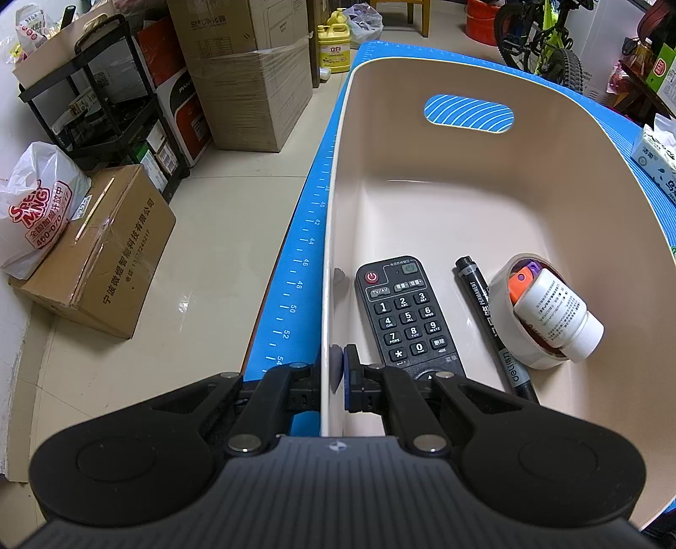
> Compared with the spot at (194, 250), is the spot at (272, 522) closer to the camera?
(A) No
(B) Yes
B
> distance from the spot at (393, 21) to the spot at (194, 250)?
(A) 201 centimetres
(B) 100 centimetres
A
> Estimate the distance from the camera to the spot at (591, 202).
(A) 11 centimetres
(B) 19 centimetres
B
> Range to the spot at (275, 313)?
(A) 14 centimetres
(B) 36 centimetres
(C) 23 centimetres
C
